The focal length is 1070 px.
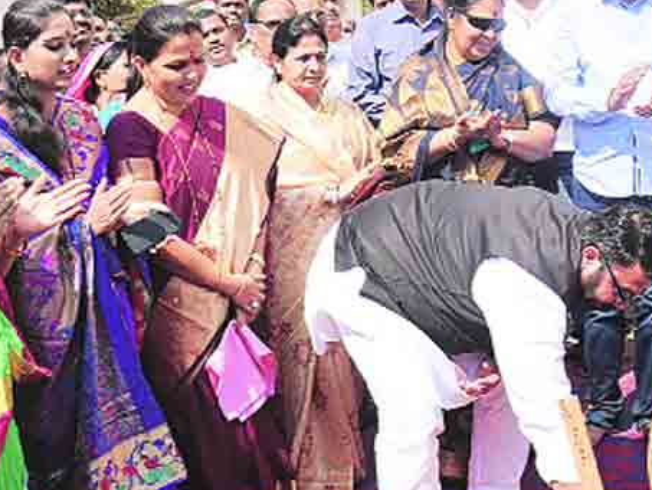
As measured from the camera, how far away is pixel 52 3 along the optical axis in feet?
10.6

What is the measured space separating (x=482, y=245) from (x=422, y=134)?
1.11 meters

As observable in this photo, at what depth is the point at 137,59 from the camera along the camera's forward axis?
3.43 metres

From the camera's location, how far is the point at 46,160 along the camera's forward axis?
120 inches

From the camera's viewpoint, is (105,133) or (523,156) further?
(523,156)

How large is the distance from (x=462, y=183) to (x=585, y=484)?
1139 mm

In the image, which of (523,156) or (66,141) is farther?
(523,156)

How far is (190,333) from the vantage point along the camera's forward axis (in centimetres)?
340

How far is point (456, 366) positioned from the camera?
128 inches

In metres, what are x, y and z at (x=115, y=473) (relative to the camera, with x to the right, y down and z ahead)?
(-0.60, 0.66, 3.08)

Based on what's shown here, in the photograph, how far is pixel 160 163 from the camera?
11.0 feet

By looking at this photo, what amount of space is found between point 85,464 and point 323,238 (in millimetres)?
1188

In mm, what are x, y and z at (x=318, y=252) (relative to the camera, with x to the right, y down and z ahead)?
(-23, 27, 3542)

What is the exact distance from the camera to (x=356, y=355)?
3273 millimetres

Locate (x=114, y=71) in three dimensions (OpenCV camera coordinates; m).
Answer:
(-0.90, -0.74, 4.62)

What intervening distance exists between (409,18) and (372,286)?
7.26 feet

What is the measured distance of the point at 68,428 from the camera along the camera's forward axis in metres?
3.03

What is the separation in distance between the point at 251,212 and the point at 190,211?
0.69ft

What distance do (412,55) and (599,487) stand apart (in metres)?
2.23

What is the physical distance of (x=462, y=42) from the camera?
412 centimetres
